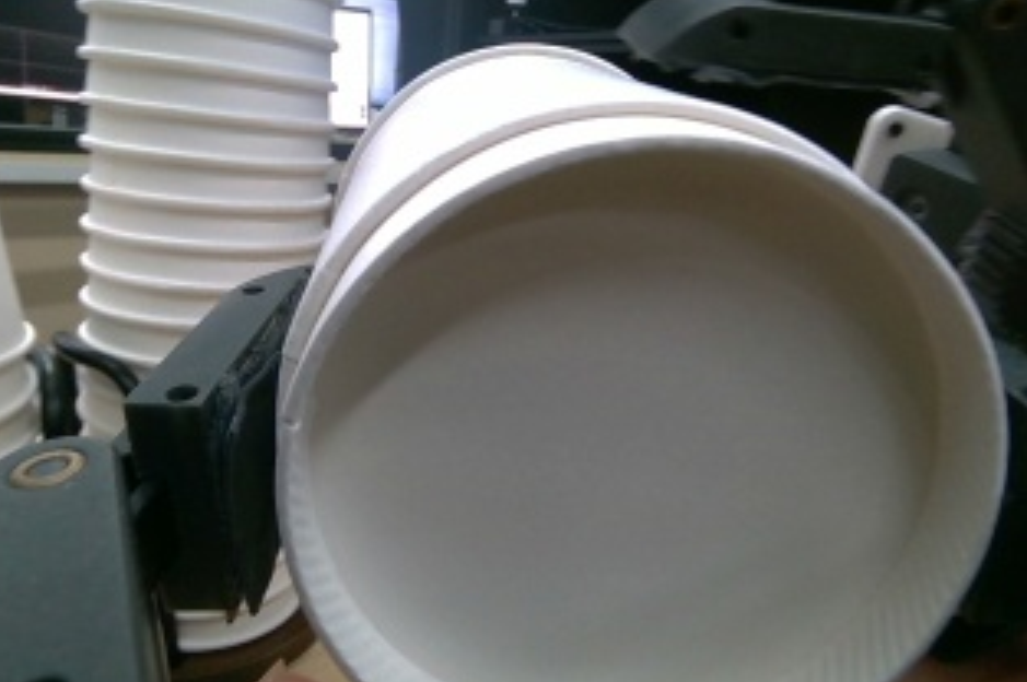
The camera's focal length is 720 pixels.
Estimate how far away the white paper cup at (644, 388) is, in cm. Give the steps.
Physical size ≈ 6.9 cm
Edges: (283, 388), (999, 388)
Size in pixels = 999 - 283 = 716 px
Depth = focal length * physical size / size in pixels = 720 * 6.9 / 716 = 6.9 cm
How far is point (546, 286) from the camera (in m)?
0.069
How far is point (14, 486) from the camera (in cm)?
6.5
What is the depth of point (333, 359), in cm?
7.1
